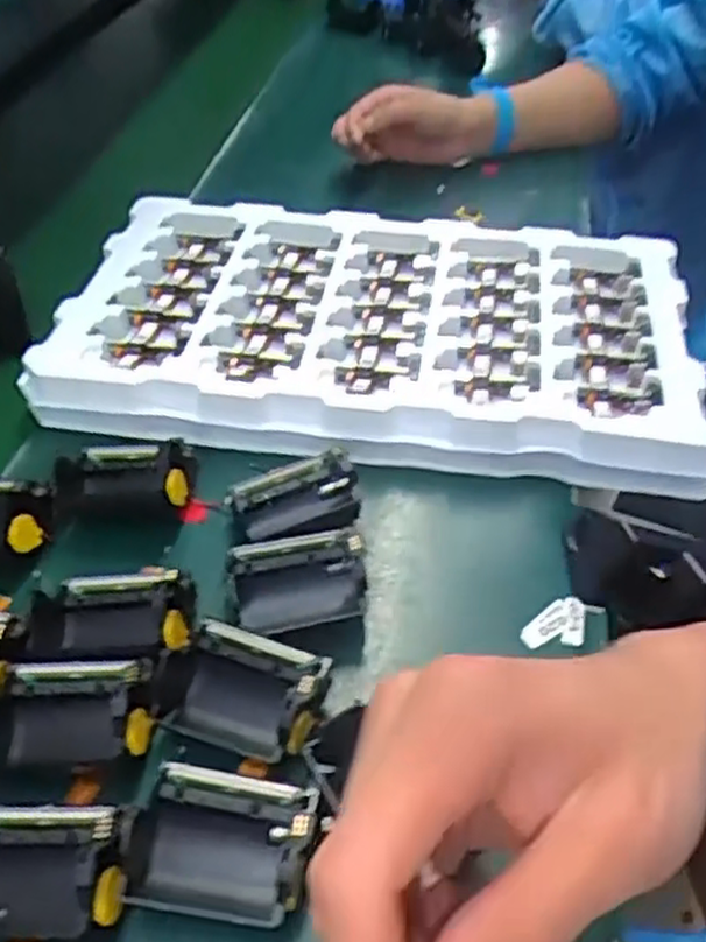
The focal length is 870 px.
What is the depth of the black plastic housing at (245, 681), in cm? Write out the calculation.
Edges: (164, 667), (320, 719)
Actual size ≈ 7.5 cm
Apparent size = √((320 − 164)² + (719 − 667)²) = 164 px
Depth = focal length × actual size ÷ apparent size = 870 × 7.5 ÷ 164 = 39.8 cm
